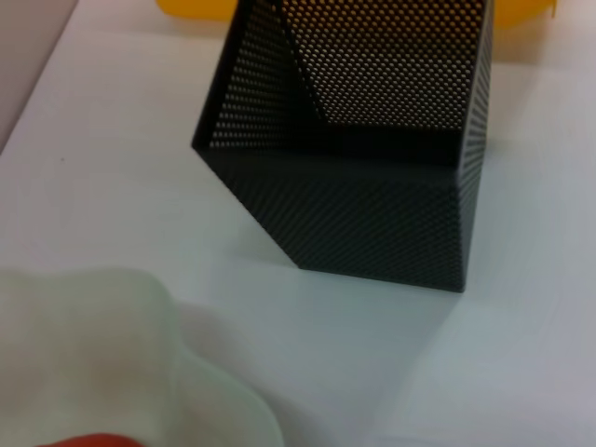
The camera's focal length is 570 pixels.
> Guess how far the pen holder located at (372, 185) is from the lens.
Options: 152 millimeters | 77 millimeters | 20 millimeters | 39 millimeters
152 millimeters
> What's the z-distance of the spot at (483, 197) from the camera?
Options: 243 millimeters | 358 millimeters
243 millimeters
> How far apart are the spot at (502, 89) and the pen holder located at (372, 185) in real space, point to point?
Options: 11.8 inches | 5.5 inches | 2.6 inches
5.5 inches
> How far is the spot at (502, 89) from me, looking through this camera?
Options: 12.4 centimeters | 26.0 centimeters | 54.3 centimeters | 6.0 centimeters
26.0 centimeters
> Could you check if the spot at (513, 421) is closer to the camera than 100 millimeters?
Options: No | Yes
No
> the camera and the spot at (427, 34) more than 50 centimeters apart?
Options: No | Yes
No
